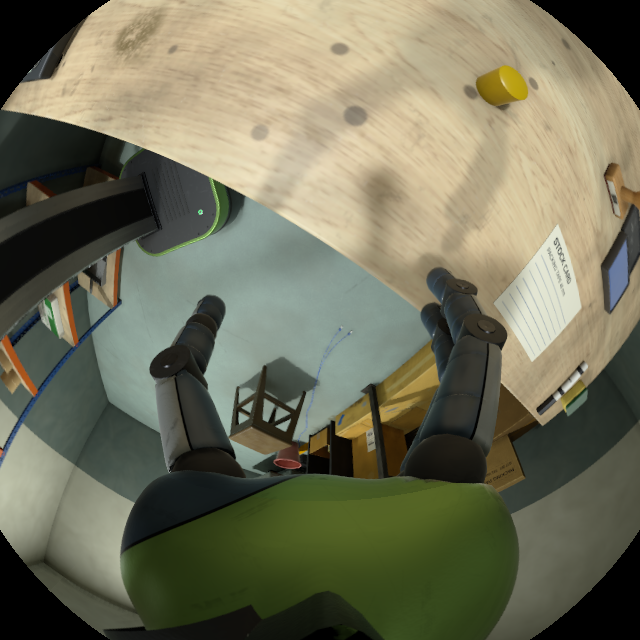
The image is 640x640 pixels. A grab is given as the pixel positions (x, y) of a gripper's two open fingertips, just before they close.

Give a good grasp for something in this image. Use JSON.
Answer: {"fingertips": [[474, 60], [511, 118]]}

